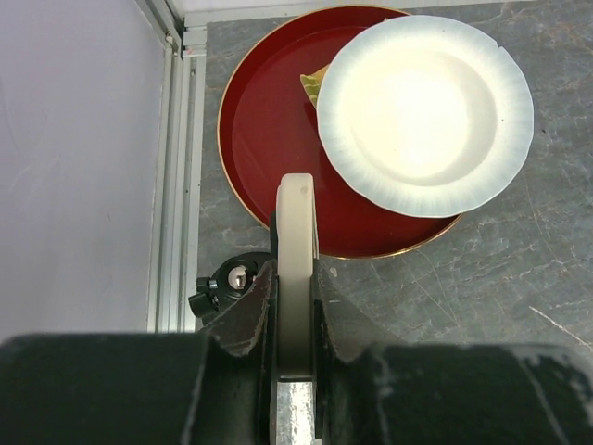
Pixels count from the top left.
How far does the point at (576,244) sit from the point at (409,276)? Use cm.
17.9
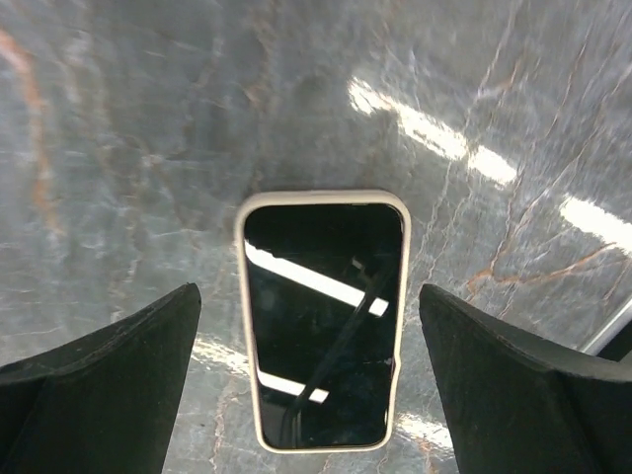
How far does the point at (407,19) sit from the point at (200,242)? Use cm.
12.7
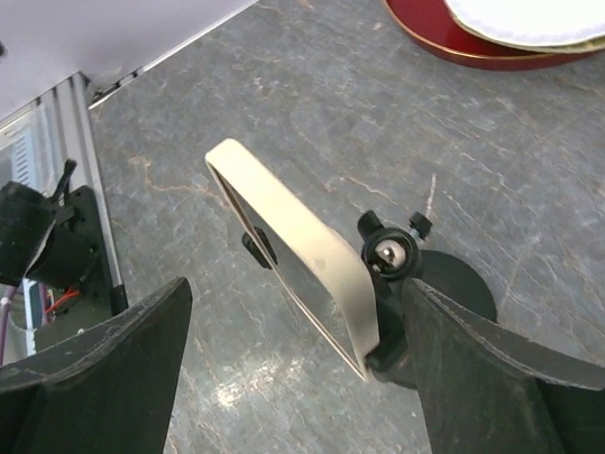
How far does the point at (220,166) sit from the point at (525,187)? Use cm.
31.6
